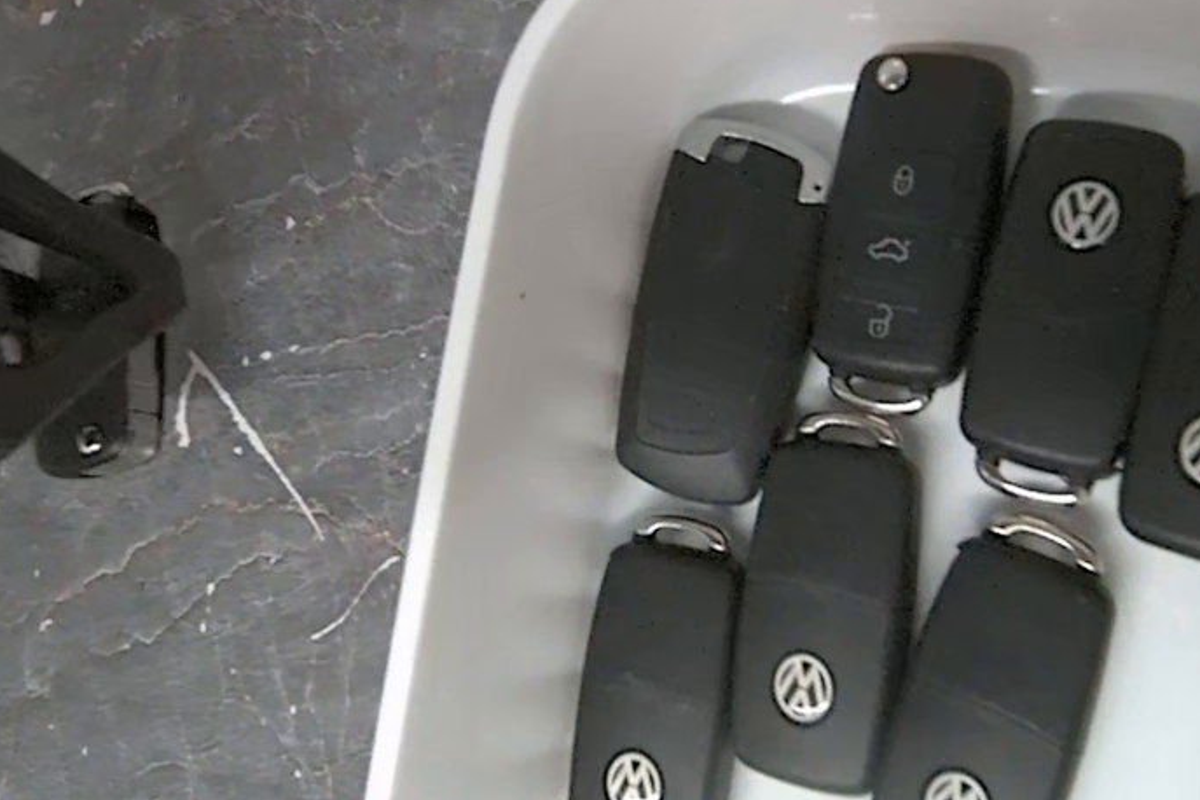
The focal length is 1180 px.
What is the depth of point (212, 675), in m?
0.31
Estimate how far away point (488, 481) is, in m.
0.23
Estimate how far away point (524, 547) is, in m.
0.24
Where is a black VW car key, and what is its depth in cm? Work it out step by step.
Position in the image: (928, 124)
Opposite edges: (827, 212), (983, 244)
Size in the image = √((983 - 827)² + (244 - 212)²) = 159 px
Physical size ≈ 3.2 cm
Distance = focal length · physical size / size in the image = 1180 · 3.2 / 159 = 23.7 cm
